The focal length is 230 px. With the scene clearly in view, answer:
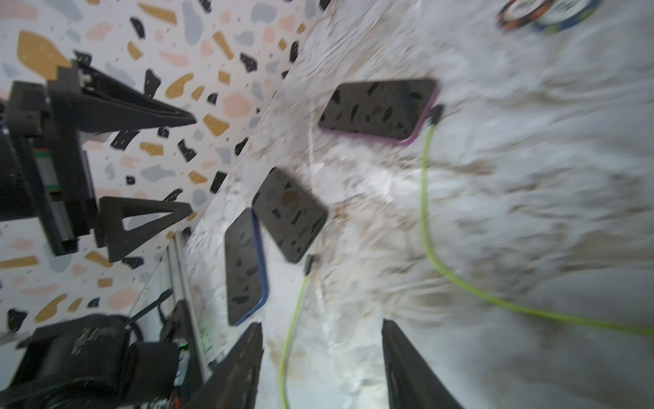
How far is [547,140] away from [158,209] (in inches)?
13.31

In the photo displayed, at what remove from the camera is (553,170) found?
5.78 inches

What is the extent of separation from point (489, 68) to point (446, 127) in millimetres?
59

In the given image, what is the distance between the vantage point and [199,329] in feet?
1.10

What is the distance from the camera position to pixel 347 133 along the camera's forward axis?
0.28 metres

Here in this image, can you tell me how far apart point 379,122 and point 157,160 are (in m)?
0.48

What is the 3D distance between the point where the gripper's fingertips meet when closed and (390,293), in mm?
103

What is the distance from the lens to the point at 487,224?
0.520 ft

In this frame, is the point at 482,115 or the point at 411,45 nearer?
the point at 482,115

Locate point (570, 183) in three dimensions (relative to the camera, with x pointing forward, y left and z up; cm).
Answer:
(13.9, -15.1, 1.1)

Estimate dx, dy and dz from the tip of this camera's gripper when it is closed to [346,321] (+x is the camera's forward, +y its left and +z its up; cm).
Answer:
(10.1, -2.0, -4.4)

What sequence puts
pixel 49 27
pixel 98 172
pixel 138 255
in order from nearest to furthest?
pixel 49 27 < pixel 98 172 < pixel 138 255

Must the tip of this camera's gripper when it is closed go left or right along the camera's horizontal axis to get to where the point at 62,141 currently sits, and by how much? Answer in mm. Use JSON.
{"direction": "left", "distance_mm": 153}

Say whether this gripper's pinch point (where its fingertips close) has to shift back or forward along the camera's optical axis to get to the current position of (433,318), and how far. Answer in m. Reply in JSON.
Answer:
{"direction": "forward", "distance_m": 0.062}

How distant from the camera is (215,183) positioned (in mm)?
566

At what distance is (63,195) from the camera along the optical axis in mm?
150

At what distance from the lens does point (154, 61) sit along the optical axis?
1.417ft

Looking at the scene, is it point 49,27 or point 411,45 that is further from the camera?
point 49,27

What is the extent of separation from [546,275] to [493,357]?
0.05m

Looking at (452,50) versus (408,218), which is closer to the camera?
(408,218)

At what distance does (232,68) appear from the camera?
503mm

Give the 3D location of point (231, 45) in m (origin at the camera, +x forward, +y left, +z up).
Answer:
(0.489, 0.194, 0.314)

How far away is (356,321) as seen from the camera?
19.1 centimetres

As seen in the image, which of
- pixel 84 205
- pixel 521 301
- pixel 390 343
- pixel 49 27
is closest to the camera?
pixel 390 343

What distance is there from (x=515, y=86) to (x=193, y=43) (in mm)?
533

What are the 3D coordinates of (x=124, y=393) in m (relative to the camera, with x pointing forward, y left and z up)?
(0.252, 0.217, -0.195)

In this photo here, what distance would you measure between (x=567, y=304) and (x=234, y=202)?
16.33 inches
